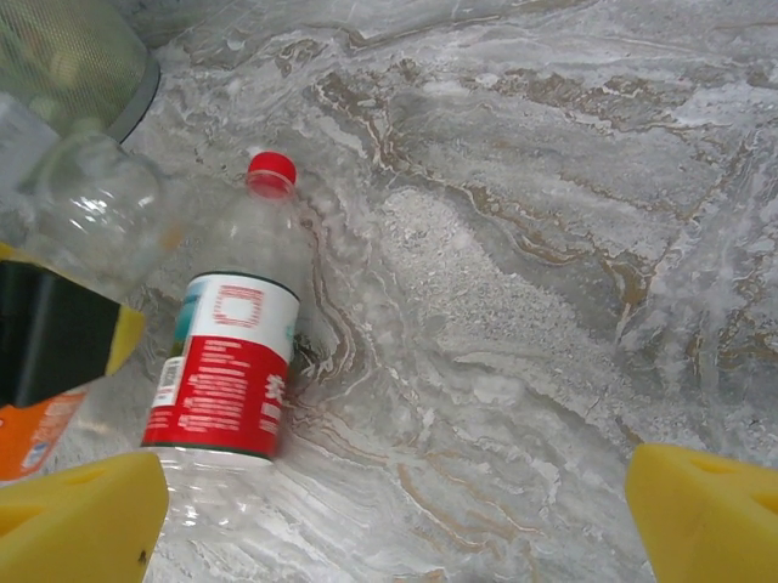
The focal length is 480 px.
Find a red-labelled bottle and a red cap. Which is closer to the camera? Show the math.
Red-labelled bottle: at (225, 366), depth: about 23.0 cm
Red cap: at (270, 165), depth: about 31.4 cm
Comparison: 23.0 < 31.4
Closer to the camera: red-labelled bottle
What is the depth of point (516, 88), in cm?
32.4
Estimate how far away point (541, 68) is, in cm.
32.4
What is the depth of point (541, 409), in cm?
22.4
